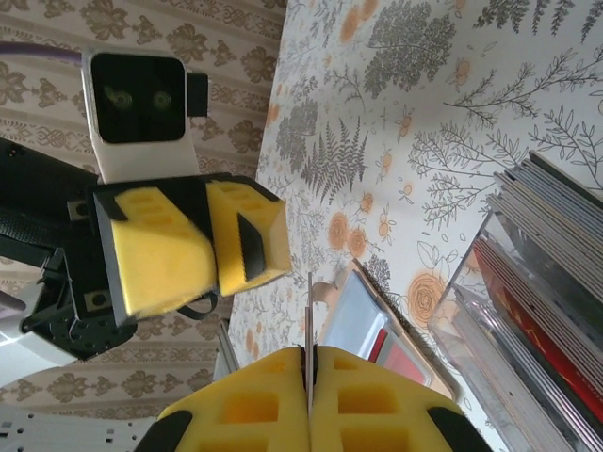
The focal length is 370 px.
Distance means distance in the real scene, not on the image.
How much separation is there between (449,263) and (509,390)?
11.2cm

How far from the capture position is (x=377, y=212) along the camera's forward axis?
0.330 metres

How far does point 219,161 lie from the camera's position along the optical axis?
741 mm

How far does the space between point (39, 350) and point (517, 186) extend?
1.055ft

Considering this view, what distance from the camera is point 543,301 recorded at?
0.417 ft

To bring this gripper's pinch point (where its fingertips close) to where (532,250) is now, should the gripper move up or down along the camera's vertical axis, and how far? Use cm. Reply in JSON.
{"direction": "up", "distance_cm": 2.6}

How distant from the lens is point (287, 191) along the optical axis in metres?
0.540

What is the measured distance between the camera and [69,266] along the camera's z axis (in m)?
0.172

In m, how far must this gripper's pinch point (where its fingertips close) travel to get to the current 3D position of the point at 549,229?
0.083

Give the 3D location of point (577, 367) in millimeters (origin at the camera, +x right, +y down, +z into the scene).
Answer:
(87, 45, 115)

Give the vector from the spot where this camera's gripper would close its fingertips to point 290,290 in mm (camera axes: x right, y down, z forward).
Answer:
(-19, 51, 398)

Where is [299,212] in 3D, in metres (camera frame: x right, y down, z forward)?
(-0.007, -0.018, 0.494)

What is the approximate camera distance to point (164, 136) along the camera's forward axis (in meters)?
0.187

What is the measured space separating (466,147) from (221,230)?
174 mm

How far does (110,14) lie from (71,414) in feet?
2.556

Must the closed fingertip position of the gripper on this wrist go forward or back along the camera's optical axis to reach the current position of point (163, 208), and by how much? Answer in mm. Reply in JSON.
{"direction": "forward", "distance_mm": 52}

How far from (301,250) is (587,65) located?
13.58 inches

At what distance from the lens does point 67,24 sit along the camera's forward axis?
0.599m

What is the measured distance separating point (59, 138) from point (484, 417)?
728 millimetres

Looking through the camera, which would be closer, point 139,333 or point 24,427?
point 24,427

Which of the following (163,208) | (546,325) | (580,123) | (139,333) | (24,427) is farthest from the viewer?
(139,333)

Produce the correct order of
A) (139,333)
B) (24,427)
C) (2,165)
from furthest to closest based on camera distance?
(139,333) → (24,427) → (2,165)

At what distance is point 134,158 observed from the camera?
7.09 inches

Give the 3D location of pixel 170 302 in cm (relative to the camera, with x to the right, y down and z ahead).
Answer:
(-4.7, 2.7, 12.9)

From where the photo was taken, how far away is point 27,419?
411 millimetres

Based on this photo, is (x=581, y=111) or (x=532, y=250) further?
(x=581, y=111)

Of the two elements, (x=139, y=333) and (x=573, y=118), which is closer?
(x=573, y=118)
